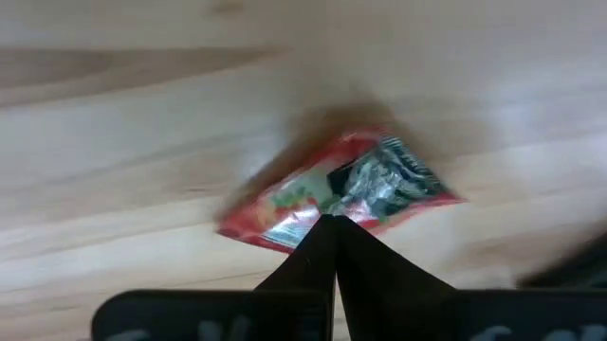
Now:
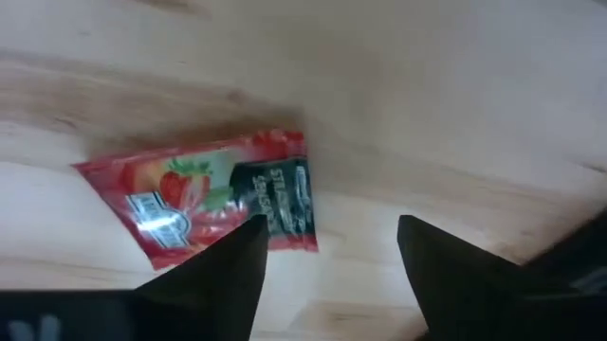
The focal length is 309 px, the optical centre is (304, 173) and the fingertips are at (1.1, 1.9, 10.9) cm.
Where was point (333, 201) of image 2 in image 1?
[460, 164]
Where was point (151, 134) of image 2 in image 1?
[268, 171]
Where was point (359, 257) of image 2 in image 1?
[506, 199]
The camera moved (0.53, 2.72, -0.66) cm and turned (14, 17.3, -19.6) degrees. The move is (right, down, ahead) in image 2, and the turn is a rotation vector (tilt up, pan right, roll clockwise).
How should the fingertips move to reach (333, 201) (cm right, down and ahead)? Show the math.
Same point in image 1: (460, 164)
Lens distortion: small
With the camera's turn undone = (460, 164) rotated by (-14, -17.3, 19.6) degrees = (343, 272)
Parallax in y = 272 - 201 = 71 px
Pixels from centre = 272 - 173 = 99 px
Depth = (focal length * move down - pixels from centre * move ahead) / parallax = (309 * 2.72 - 99 * (-0.66)) / 71 = (840.48 - (-65.34)) / 71 = 905.82 / 71 = 12.8 cm
Right of the camera = (x - centre x) * depth / focal length = (333 - 304) * 12.8 / 309 = 1.2 cm
Down from the camera = (y - centre y) * depth / focal length = (201 - 173) * 12.8 / 309 = 1.2 cm
From the fingertips = (right, down, depth) - fingertips = (1.2, 1.2, 12.8) - (1.1, 1.9, 10.9) = (0.1, -0.7, 1.9) cm
If I closed now, would that point be between the fingertips? no
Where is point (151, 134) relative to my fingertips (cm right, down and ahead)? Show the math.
Same point in image 1: (268, 171)
Lens distortion: small
With the camera's turn undone = (268, 171) rotated by (-14, -17.3, 19.6) degrees = (155, 219)
Parallax in y = 219 - 134 = 85 px
Pixels from centre = 219 - 173 = 46 px
Depth = (focal length * move down - pixels from centre * move ahead) / parallax = (309 * 2.72 - 46 * (-0.66)) / 85 = (840.48 - (-30.36)) / 85 = 870.84 / 85 = 10.2 cm
Right of the camera = (x - centre x) * depth / focal length = (151 - 304) * 10.2 / 309 = -5.1 cm
Down from the camera = (y - centre y) * depth / focal length = (134 - 173) * 10.2 / 309 = -1.3 cm
From the fingertips = (right, down, depth) - fingertips = (-5.1, -1.3, 10.2) - (1.1, 1.9, 10.9) = (-6.2, -3.2, -0.7) cm
If I closed now, would that point be between the fingertips? no
